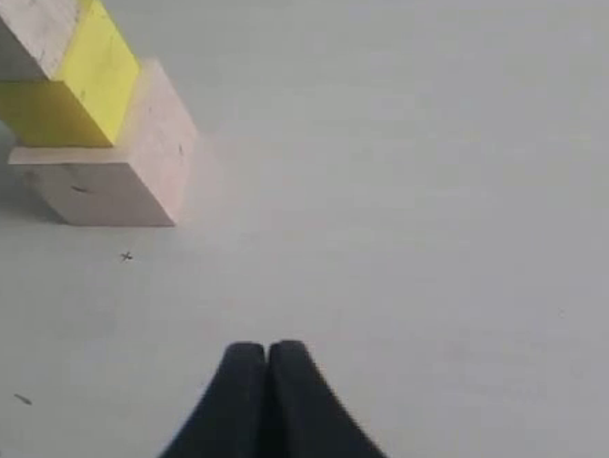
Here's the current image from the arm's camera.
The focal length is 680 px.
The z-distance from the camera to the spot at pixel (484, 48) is 18.3 inches.
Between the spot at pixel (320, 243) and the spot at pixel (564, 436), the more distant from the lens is the spot at pixel (320, 243).
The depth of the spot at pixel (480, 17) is 18.8 inches.
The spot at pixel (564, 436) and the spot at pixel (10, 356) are 12.7 inches apart.
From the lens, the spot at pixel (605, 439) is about 13.3 inches away.
